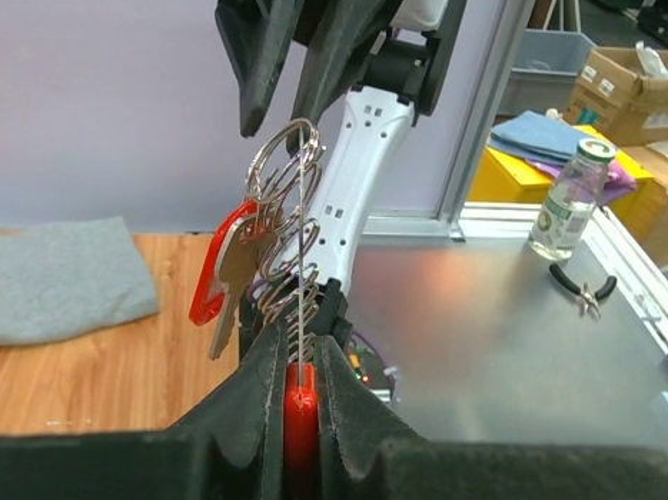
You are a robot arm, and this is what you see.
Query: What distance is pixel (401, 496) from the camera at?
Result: The depth is 3.2 cm.
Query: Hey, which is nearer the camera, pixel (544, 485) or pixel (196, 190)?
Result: That's pixel (544, 485).
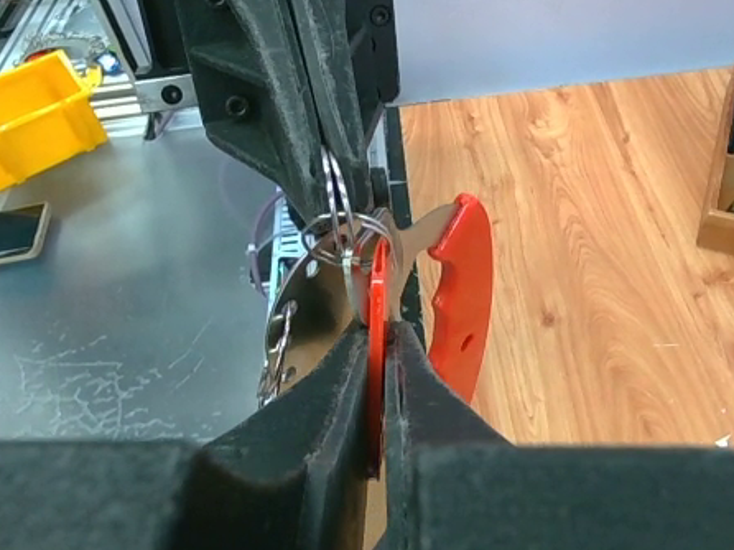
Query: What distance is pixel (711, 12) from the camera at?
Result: The depth is 77.8 cm.
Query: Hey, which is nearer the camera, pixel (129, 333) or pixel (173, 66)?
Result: That's pixel (173, 66).
